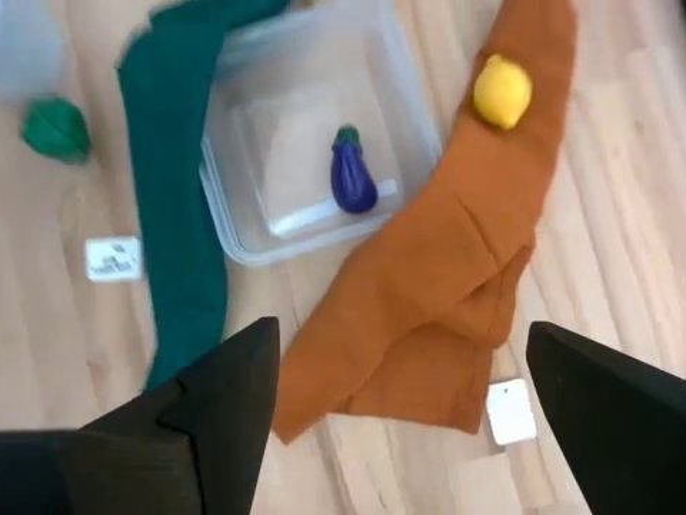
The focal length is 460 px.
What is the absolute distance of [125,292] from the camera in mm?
405

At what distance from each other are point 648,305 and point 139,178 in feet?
1.408

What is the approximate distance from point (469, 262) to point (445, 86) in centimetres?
16.7

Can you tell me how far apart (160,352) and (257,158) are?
7.14 inches

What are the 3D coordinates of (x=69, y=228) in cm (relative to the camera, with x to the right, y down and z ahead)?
(-24.0, -2.6, 41.2)

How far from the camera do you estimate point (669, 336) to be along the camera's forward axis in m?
0.378

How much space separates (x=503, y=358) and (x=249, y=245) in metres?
0.235

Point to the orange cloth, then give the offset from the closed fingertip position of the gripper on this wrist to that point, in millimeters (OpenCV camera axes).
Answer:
[453, 272], offset (68, -9, 229)

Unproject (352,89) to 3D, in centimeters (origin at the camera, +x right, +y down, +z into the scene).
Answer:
(0.8, -14.7, 40.6)

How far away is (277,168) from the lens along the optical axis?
0.404m

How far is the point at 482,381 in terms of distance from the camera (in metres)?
0.370

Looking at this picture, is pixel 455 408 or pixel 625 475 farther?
pixel 455 408

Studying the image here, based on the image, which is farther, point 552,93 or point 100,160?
point 100,160

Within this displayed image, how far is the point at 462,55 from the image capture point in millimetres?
405

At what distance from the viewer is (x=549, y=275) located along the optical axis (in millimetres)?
386

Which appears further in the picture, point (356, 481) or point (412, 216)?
point (356, 481)

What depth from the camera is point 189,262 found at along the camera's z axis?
0.359 meters

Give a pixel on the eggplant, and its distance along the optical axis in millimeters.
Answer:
[355, 172], 367 millimeters

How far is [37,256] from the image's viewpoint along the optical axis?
0.411m
